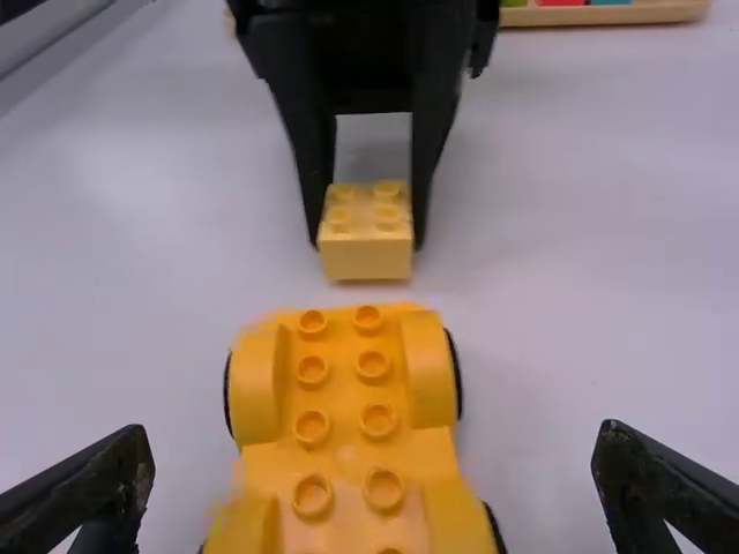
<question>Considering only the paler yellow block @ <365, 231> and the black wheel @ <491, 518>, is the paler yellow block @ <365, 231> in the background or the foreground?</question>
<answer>The background.</answer>
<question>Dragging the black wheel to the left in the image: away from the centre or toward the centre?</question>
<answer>Toward the centre.</answer>
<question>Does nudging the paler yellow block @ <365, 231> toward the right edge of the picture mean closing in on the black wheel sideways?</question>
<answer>Yes.</answer>
